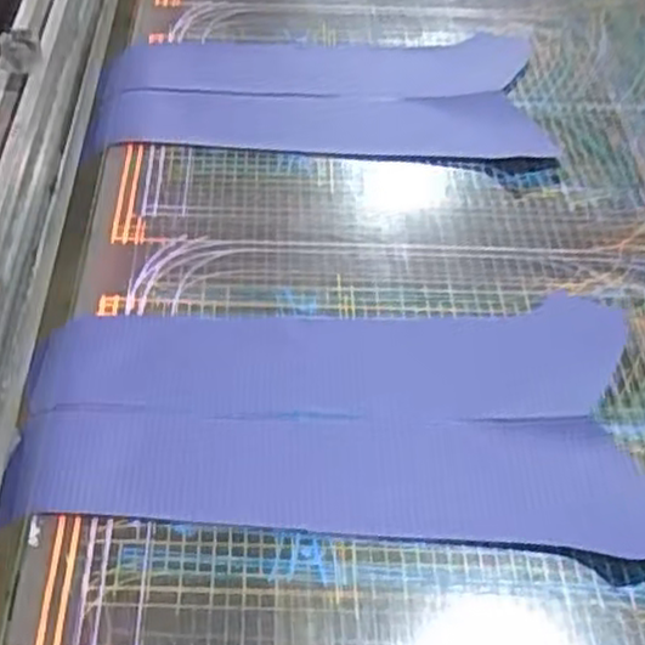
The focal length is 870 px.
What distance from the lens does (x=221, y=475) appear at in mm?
627

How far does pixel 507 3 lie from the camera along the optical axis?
41.42 inches

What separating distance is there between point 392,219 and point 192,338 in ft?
0.720

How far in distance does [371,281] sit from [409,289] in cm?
3.2

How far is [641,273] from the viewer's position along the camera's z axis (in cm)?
75.4

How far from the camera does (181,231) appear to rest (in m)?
0.756

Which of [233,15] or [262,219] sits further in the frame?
[233,15]

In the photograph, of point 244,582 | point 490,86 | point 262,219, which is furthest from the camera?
point 490,86

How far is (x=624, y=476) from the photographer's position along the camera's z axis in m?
0.618

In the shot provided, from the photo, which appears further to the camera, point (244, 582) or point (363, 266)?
point (363, 266)

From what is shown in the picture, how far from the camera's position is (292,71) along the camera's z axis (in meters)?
0.935

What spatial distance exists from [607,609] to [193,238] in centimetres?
42.6

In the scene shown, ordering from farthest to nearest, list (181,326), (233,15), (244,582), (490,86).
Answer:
(233,15) > (490,86) > (181,326) > (244,582)

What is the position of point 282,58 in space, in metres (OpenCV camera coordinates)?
(-0.044, -0.287, 0.951)

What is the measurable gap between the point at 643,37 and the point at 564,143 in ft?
0.765

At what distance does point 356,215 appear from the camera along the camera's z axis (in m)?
0.784

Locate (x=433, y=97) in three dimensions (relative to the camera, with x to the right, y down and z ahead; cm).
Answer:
(11.2, -23.1, 91.1)

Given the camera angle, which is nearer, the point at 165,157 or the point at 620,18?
the point at 165,157

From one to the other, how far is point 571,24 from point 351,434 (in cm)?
63.2

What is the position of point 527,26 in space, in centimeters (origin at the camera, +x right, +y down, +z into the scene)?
(23.2, -33.7, 102.2)

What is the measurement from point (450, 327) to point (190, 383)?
20.9 cm

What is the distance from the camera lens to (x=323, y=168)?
82.8cm

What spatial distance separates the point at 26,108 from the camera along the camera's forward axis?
0.839 metres
